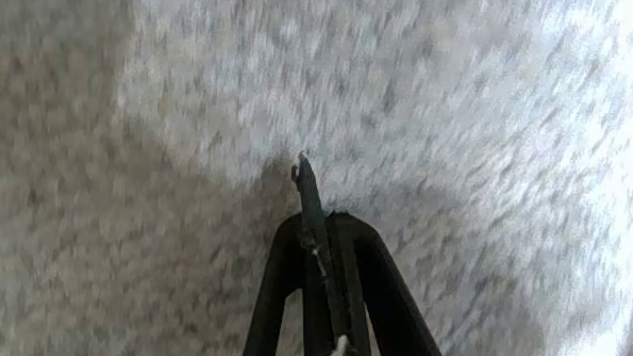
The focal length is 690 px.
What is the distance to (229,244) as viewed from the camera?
12.1 cm

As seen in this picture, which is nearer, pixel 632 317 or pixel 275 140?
pixel 275 140

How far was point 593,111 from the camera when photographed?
14.2cm

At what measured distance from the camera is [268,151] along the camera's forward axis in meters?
0.11

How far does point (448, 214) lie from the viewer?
13.7cm

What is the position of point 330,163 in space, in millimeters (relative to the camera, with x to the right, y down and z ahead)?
(2, -2, 120)

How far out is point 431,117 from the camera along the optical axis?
0.403 ft

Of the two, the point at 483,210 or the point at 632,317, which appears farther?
the point at 632,317

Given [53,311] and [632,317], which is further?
[632,317]

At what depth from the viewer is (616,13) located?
0.435 feet

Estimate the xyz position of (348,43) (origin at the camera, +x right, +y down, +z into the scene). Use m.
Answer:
(0.005, -0.020, 0.108)

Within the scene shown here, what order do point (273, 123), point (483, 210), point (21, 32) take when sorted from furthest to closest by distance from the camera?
point (483, 210) → point (273, 123) → point (21, 32)

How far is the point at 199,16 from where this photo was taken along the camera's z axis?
9.6 cm

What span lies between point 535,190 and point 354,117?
0.161ft

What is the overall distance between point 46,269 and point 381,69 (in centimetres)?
6.2

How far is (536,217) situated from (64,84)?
3.90 inches

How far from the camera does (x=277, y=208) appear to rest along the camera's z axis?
4.78 inches

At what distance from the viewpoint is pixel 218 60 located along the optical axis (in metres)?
0.10

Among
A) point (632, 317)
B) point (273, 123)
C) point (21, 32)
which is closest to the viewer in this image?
point (21, 32)

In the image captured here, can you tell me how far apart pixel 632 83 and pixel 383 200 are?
2.25 inches

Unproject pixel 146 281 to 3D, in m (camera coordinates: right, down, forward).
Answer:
(-0.030, 0.018, 0.119)

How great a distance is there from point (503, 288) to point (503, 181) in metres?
0.03

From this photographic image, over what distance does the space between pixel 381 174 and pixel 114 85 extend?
0.05 meters
